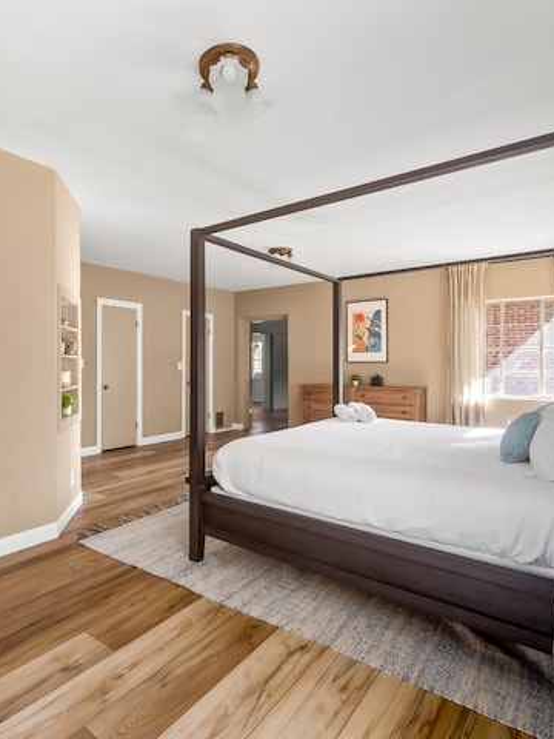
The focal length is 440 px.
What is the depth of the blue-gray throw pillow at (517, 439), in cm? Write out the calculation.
Edges: (527, 411), (509, 463)
Real size ≈ 26.9 cm
Size in the image = √((527 − 509)² + (463 − 411)²) = 55 px
Distance = focal length × real size / size in the image = 440 × 26.9 / 55 = 215.2 cm
